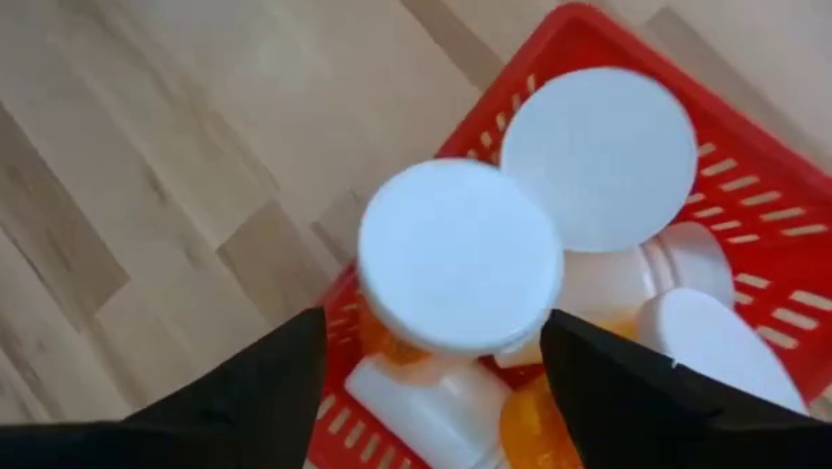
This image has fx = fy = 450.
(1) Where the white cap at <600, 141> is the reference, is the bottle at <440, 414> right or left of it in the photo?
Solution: left
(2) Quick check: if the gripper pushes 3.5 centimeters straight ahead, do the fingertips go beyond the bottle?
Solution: Yes.
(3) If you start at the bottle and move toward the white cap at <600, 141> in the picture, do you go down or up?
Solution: up
